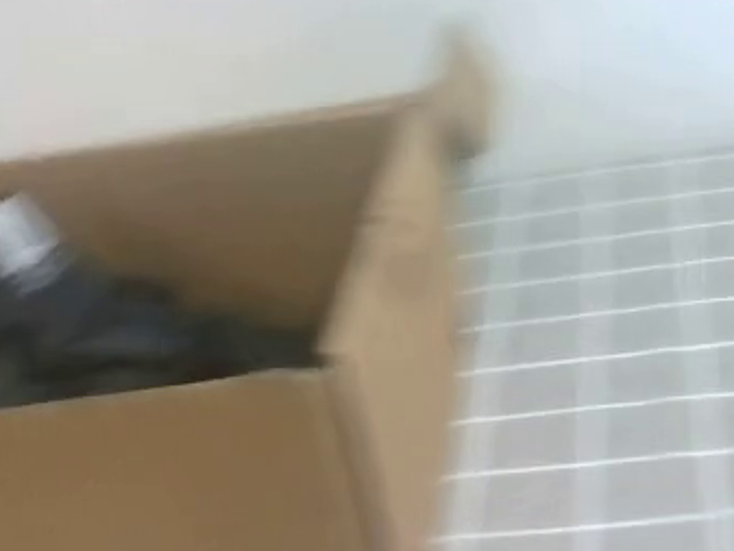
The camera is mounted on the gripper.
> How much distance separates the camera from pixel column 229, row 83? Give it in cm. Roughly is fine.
Its depth is about 80 cm.
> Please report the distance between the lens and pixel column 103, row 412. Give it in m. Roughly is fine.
I'd say 0.40 m.
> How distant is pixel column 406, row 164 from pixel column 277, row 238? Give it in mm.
Around 92 mm, point to point.
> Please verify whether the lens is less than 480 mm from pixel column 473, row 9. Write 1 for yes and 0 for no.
0
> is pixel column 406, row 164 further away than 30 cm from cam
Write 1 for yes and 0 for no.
1
